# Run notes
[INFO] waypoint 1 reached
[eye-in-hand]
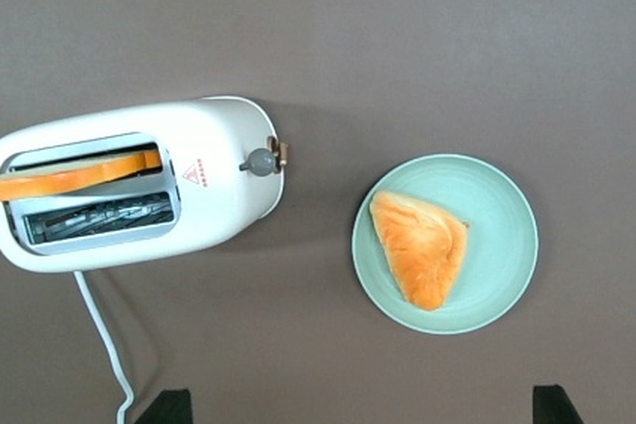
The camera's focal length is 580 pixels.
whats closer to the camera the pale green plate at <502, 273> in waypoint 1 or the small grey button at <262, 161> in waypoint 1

The small grey button.

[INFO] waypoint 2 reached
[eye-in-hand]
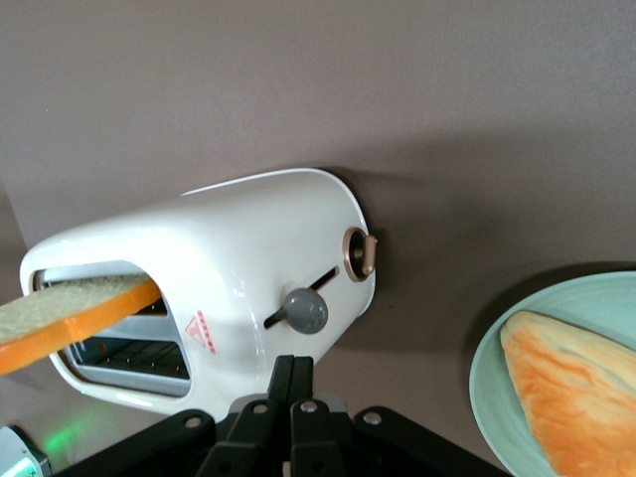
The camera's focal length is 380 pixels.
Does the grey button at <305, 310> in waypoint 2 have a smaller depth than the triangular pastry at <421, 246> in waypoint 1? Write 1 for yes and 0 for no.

1

